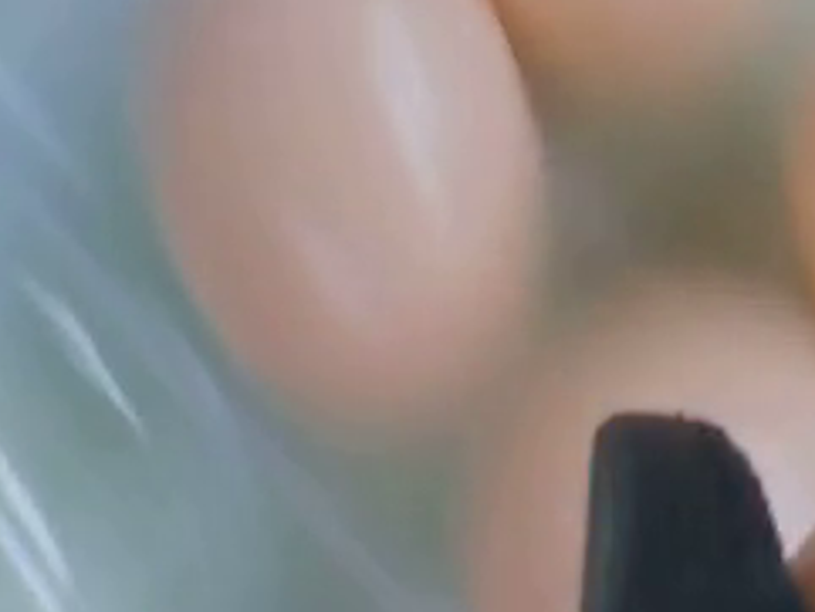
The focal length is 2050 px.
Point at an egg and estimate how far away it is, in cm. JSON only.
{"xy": [339, 133], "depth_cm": 22.2}
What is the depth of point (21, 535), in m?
0.257
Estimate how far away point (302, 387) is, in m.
0.232
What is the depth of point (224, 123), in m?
0.225
